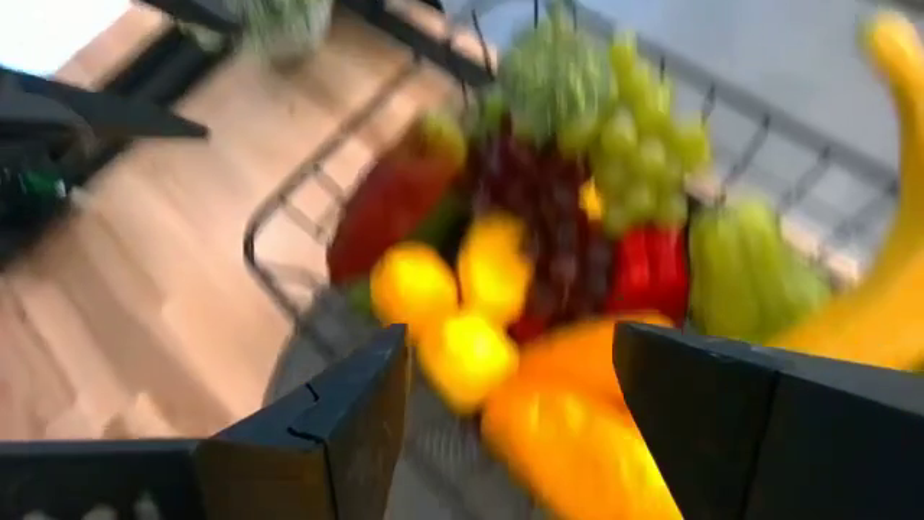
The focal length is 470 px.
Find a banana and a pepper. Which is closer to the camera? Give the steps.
Banana: at (864, 330), depth ≈ 18.3 cm
Pepper: at (653, 279), depth ≈ 25.5 cm
Compare the depths: 18.3 < 25.5
Closer to the camera: banana
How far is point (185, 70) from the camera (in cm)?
47.4
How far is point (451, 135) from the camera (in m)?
0.247
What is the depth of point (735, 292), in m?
0.236
